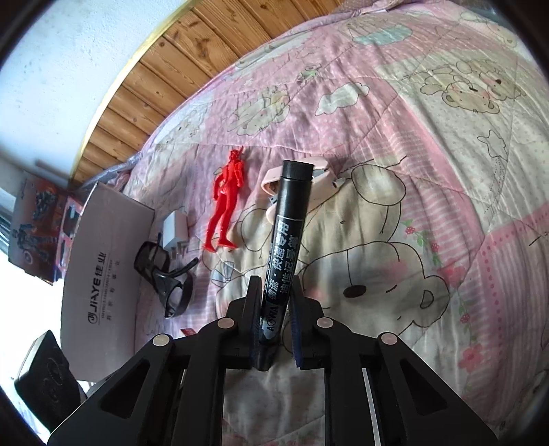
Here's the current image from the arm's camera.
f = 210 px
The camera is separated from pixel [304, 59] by 260 mm.
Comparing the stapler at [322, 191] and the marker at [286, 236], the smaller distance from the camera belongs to the marker.
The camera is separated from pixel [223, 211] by 210 mm.
